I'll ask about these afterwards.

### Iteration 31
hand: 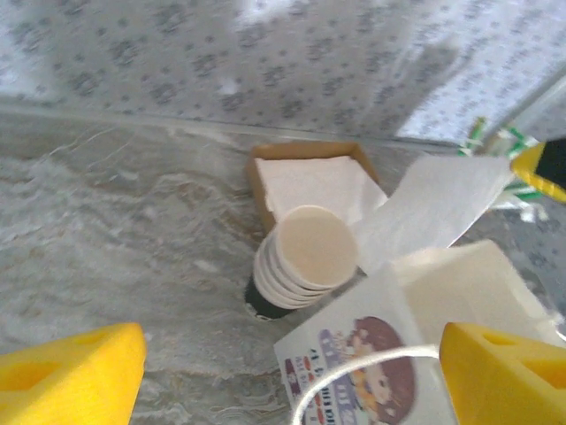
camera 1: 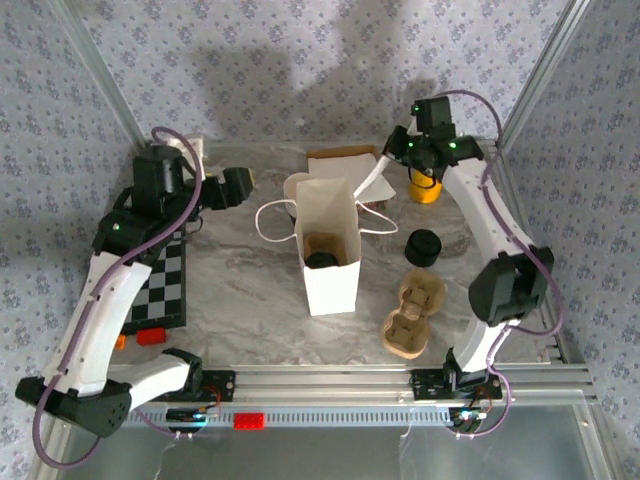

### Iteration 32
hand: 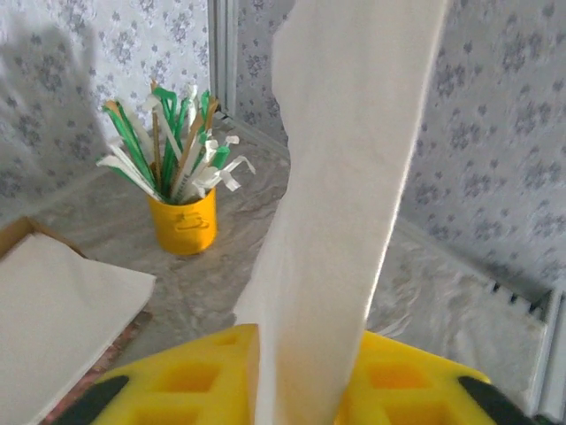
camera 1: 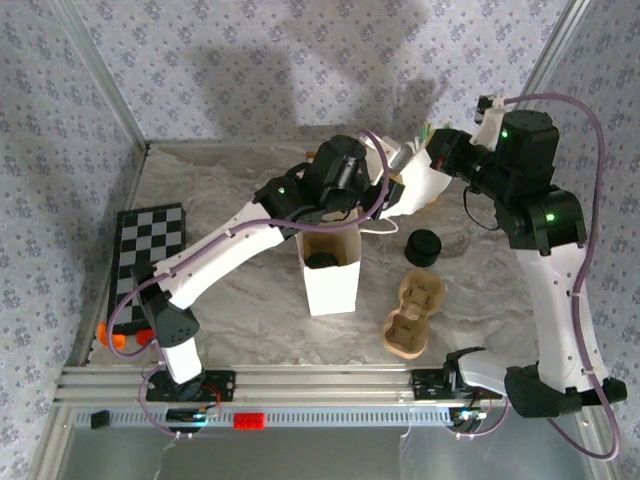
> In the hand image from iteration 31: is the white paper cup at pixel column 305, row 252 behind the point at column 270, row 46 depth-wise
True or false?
false
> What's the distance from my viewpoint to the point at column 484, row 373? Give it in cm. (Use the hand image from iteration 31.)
The point at column 484, row 373 sits about 7.4 cm away.

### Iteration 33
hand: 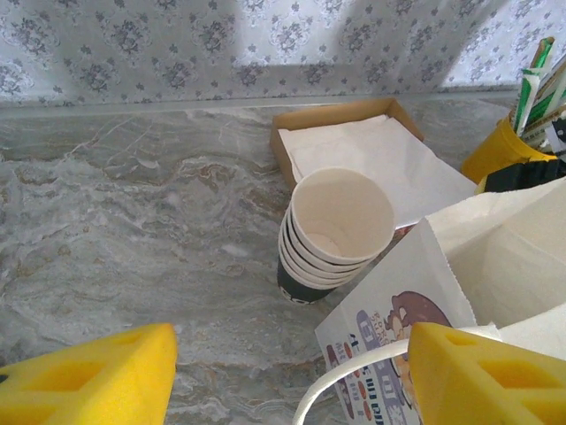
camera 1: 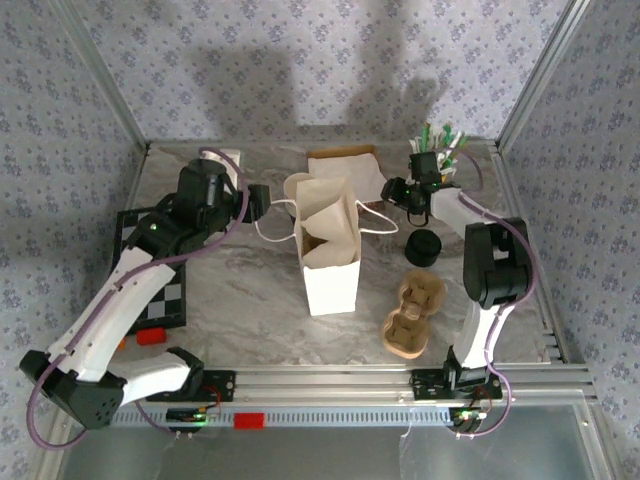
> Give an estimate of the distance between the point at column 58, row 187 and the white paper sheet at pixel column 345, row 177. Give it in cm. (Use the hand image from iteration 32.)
It comes to 64.6 cm.
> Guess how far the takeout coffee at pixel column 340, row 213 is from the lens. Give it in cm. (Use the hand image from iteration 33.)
33.2 cm, roughly.
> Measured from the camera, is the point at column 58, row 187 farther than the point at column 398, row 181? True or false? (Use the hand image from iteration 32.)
true
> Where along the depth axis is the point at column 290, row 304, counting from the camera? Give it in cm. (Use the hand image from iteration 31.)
Looks like 36.7 cm.
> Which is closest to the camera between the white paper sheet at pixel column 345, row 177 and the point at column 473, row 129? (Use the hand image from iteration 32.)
The nearer one is the white paper sheet at pixel column 345, row 177.
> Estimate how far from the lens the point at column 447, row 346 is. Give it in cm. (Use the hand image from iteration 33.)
The point at column 447, row 346 sits about 7.5 cm away.
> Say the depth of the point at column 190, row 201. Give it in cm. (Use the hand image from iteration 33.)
Looks like 47.0 cm.
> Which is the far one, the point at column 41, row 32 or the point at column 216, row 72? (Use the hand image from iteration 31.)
The more distant is the point at column 216, row 72.
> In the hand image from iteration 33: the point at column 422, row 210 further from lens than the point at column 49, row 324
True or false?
true
